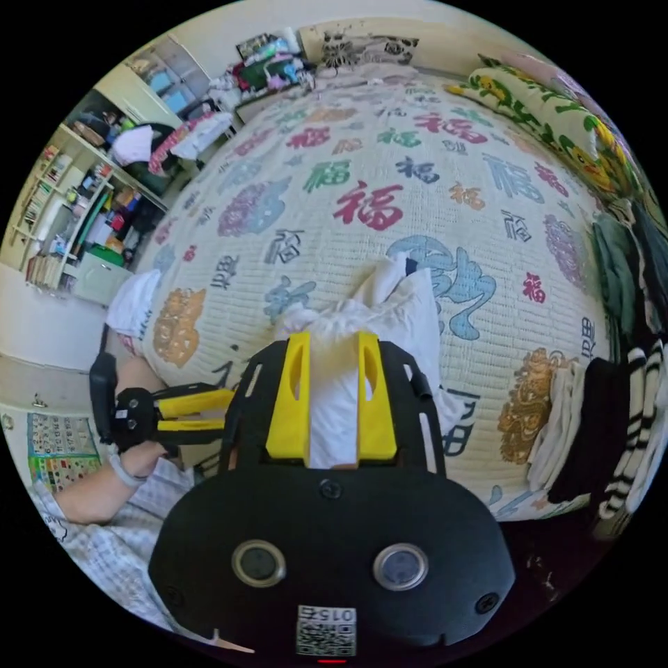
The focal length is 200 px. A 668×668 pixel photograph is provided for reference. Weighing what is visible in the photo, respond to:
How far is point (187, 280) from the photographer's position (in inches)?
11.31

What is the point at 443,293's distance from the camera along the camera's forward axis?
0.184m

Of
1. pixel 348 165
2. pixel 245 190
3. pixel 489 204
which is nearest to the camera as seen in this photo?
pixel 489 204

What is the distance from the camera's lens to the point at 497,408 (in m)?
0.152

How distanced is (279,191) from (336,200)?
0.118 meters

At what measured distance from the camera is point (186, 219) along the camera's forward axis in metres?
0.339

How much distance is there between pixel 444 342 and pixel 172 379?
0.400 m

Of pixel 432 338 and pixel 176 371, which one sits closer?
pixel 432 338

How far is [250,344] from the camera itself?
0.755 ft

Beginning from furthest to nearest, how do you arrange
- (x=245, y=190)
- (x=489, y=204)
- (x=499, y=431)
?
(x=245, y=190) → (x=489, y=204) → (x=499, y=431)

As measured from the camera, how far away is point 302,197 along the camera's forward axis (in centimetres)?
25.3

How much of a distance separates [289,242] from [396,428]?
0.254m

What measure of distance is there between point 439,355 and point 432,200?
20.3 centimetres

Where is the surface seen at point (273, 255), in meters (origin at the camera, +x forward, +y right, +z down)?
(0.243, -0.084, -0.114)

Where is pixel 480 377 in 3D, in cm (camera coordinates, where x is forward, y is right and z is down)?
(16.2, 14.5, 3.8)

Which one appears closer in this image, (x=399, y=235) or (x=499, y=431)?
(x=499, y=431)

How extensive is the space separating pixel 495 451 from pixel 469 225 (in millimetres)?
264

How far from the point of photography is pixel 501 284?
0.554 ft

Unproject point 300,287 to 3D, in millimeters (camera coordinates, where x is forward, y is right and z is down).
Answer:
(224, -41, -61)

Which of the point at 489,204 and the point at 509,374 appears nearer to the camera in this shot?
the point at 509,374

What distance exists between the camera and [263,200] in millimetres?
275

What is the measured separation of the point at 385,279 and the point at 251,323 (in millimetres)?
169

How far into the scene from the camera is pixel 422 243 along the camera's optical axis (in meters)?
0.197
